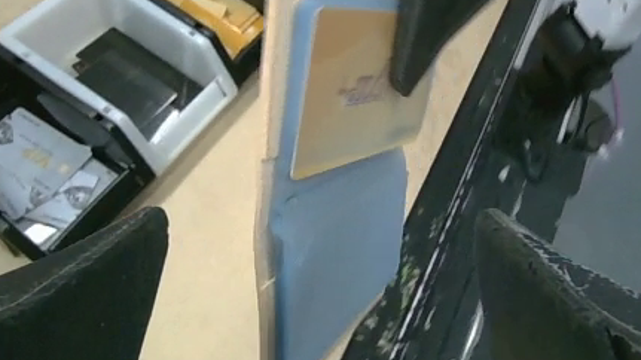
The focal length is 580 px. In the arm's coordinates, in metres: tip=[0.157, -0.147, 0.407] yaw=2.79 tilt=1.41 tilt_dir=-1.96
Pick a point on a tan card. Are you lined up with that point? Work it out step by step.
Tan card: pixel (347, 79)
Spot straight below the gripper: (296, 281)
Error right in the image ≈ 0.009 m
Error up in the image ≈ 0.057 m
Image right, in the arm's axes = (cos(yaw), sin(yaw)) = (cos(2.79), sin(2.79)) = (-0.939, 0.344)
Image up, in the arm's axes = (-sin(yaw), cos(yaw)) = (-0.344, -0.939)
Move = error right × image right + error up × image up = 0.009 × (-0.939, 0.344) + 0.057 × (-0.344, -0.939) = (-0.028, -0.050) m
New position = tip + move = (0.157, -0.147) + (-0.028, -0.050) = (0.129, -0.197) m
Length of the move = √((-0.028)² + (-0.050)²) = 0.057 m
Lined up (within 0.02 m)? 0.057 ≥ 0.02, so no
